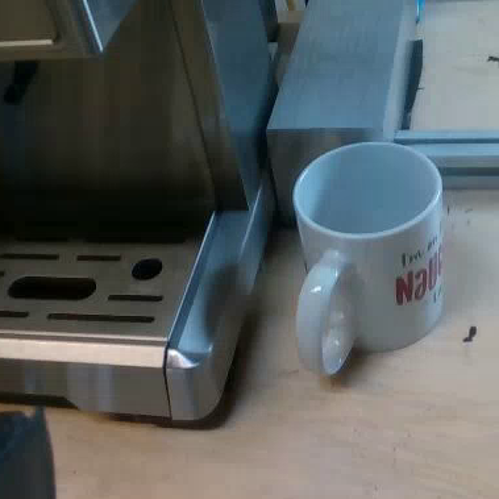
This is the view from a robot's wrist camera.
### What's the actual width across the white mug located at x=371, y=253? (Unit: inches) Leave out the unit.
3.0

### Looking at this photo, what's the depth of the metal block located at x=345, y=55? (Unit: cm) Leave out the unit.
57.0

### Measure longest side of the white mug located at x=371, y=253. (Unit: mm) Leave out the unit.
122

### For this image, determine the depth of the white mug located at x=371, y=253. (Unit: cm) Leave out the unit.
42.1

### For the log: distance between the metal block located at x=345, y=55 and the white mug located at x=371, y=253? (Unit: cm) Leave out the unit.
20.6

